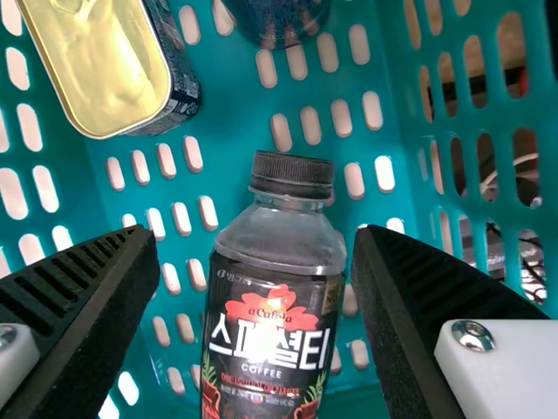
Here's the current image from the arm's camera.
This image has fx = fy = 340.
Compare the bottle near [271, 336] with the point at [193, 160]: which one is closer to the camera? bottle near [271, 336]
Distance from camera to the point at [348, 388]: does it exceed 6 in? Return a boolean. True
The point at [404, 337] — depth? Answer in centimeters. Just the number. 7.2
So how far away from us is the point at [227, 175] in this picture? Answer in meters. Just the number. 0.209
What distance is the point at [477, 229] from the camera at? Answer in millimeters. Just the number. 139
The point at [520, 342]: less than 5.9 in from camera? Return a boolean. True
